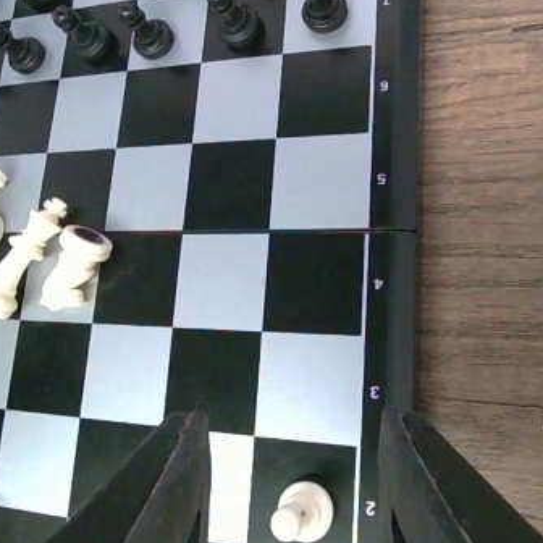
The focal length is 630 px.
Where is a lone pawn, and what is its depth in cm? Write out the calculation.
Position in the image: (294, 508)
Opposite edges: (302, 480), (302, 540)
Span in the image = 540 − 480 = 60 px
Physical span ≈ 1.6 cm
Distance from the camera = focal length × physical span / span in the image = 630 × 1.6 / 60 = 16.8 cm
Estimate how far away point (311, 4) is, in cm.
21.0
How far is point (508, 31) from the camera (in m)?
0.214
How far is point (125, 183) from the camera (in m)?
0.229
